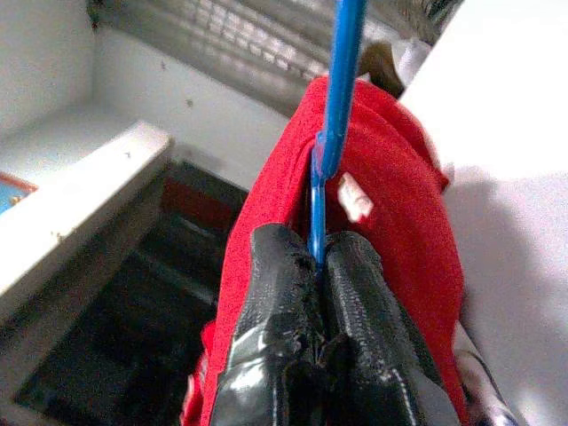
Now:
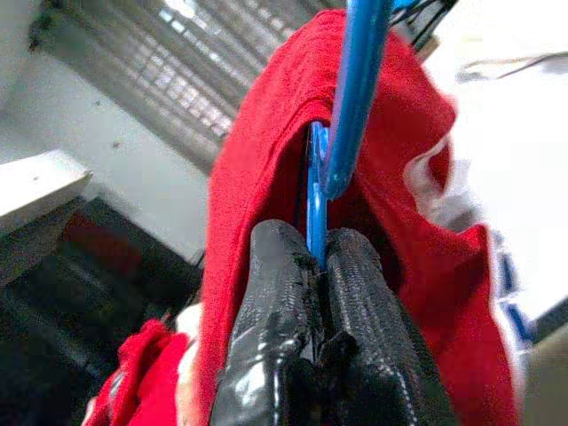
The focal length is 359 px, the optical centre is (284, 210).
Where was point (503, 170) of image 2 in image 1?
out of view
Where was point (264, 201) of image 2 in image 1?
moved
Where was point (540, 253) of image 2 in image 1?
out of view
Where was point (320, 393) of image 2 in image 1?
on the gripper
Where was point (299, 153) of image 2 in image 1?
moved
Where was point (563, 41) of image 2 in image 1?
out of view
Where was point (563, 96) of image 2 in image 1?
out of view
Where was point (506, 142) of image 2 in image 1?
out of view
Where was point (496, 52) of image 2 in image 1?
out of view
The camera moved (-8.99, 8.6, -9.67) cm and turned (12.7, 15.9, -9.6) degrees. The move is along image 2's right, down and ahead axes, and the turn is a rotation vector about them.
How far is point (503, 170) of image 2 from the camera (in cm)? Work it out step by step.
Match in image 1: out of view, so can't triangulate
Estimated depth: about 33.6 cm
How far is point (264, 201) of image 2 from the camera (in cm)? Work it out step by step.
Match in image 1: it moved, so can't triangulate
Estimated depth: about 11.1 cm
